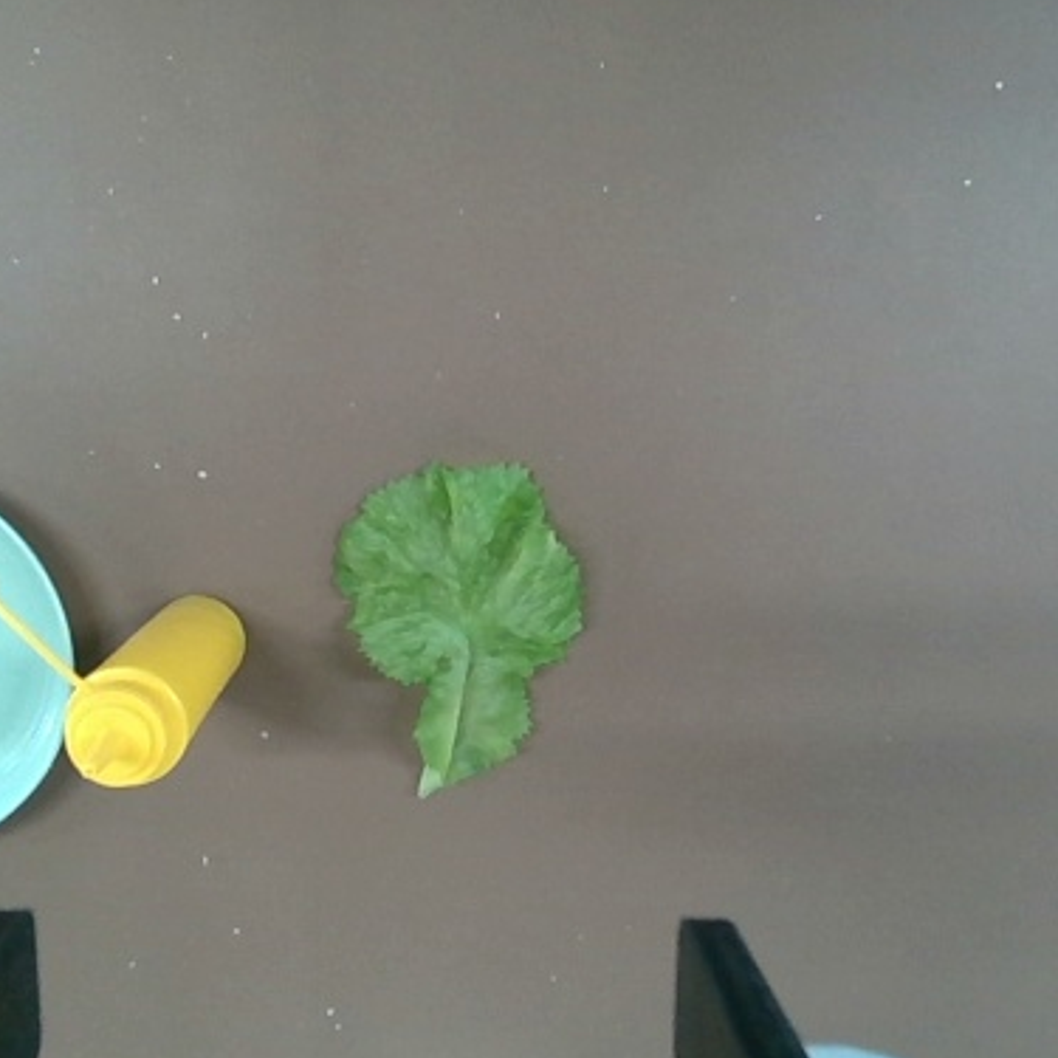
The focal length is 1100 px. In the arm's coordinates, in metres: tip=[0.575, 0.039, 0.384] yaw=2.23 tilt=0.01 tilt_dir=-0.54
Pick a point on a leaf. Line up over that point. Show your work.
Leaf: pixel (461, 599)
Going straight down, the gripper lands at: (419, 575)
Error right in the image: about 0.021 m
Error up in the image: about -0.011 m
Image right, in the arm's axes = (cos(yaw), sin(yaw)) = (cos(2.23), sin(2.23)) = (-0.612, 0.790)
Image up, in the arm's axes = (-sin(yaw), cos(yaw)) = (-0.790, -0.612)
Move = error right * image right + error up * image up = 0.021 * (-0.612, 0.790) + (-0.011) * (-0.790, -0.612) = (-0.004, 0.023) m
Target = tip + move = (0.575, 0.039) + (-0.004, 0.023) = (0.571, 0.062) m
Distance to move = sqrt((-0.004)^2 + 0.023^2) = 0.023 m
Already lined up (within 0.02 m)? 0.023 >= 0.02, so no
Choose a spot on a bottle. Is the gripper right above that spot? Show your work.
Bottle: pixel (159, 689)
Going straight down, the gripper lands at: (419, 575)
Error right in the image: about -0.096 m
Error up in the image: about -0.022 m
Image right, in the arm's axes = (cos(yaw), sin(yaw)) = (cos(2.23), sin(2.23)) = (-0.612, 0.790)
Image up, in the arm's axes = (-sin(yaw), cos(yaw)) = (-0.790, -0.612)
Move = error right * image right + error up * image up = -0.096 * (-0.612, 0.790) + (-0.022) * (-0.790, -0.612) = (0.076, -0.062) m
Target = tip + move = (0.575, 0.039) + (0.076, -0.062) = (0.651, -0.023) m
Distance to move = sqrt(0.076^2 + (-0.062)^2) = 0.098 m
Lined up (within 0.02 m)? 0.098 >= 0.02, so no
